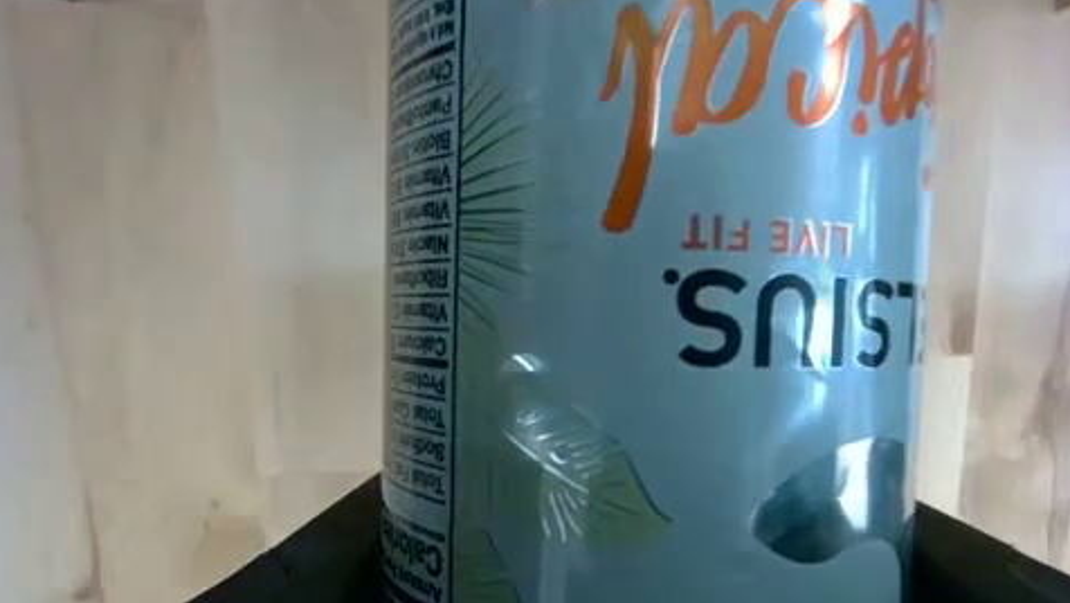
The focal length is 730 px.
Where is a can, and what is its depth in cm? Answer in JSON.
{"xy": [657, 156], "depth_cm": 5.9}
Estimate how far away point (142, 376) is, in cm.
19.2
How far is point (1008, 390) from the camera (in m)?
0.23
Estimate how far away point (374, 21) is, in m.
0.18
